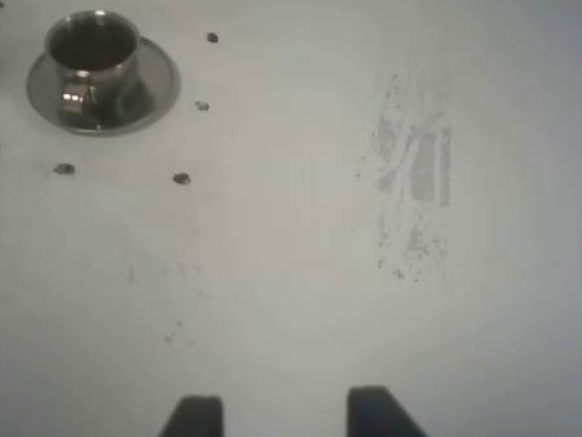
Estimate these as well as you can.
What is the distance between the camera and the cups at (95, 62)? Round it.
47cm
In terms of distance to the camera, which is greater: the point at (28, 84) or the point at (450, 338)?
the point at (28, 84)
Now find how far the cups at (95, 62) is from the point at (267, 150). Round it.
12cm
Which has the larger distance to the camera, the point at (267, 150) or the point at (560, 419)?
the point at (267, 150)
Compute the depth of the point at (520, 370) in camera coordinates. Round it.
39cm
